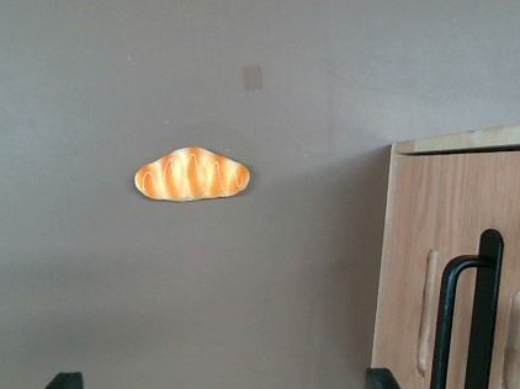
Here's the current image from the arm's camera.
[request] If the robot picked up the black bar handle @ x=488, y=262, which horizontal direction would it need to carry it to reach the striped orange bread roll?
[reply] left
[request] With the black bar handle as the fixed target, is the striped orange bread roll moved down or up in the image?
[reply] down
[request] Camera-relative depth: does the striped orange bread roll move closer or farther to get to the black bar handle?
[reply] closer
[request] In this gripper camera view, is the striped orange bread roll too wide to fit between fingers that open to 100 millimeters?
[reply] No.
